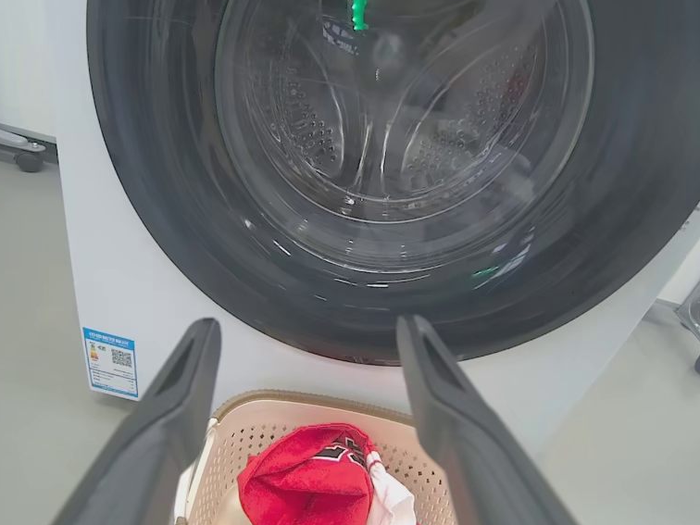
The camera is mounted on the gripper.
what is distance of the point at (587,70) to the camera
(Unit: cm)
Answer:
Roughly 34.9 cm
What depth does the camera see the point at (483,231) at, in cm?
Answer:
Roughly 41.3 cm
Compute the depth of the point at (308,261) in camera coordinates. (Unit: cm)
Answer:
Roughly 43.6 cm
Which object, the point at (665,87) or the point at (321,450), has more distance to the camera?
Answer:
The point at (321,450)
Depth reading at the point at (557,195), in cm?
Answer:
Roughly 38.5 cm
